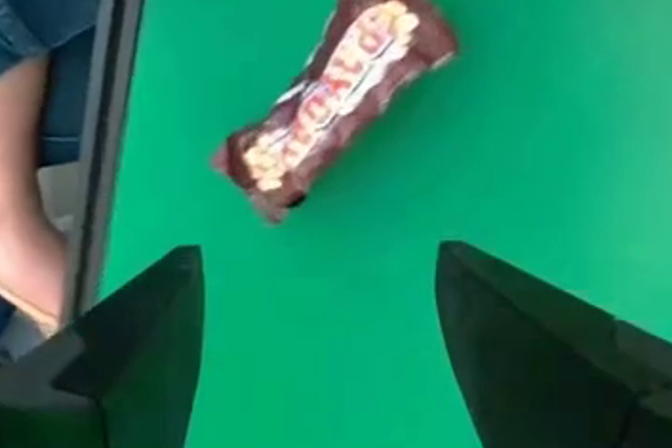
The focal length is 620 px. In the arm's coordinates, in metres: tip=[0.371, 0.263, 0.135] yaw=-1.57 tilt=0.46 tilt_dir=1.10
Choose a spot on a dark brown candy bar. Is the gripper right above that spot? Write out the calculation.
Dark brown candy bar: pixel (339, 81)
Where the gripper would land: (423, 173)
Error right in the image ≈ -0.025 m
Error up in the image ≈ 0.033 m
Image right, in the arm's axes = (cos(yaw), sin(yaw)) = (cos(-1.57), sin(-1.57)) = (0.001, -1.000)
Image up, in the arm's axes = (-sin(yaw), cos(yaw)) = (1.000, 0.001)
Move = error right * image right + error up * image up = -0.025 * (0.001, -1.000) + 0.033 * (1.000, 0.001) = (0.033, 0.025) m
Target = tip + move = (0.371, 0.263) + (0.033, 0.025) = (0.404, 0.288) m
Length of the move = sqrt(0.033^2 + 0.025^2) = 0.041 m
Lined up (within 0.02 m)? 0.041 >= 0.02, so no
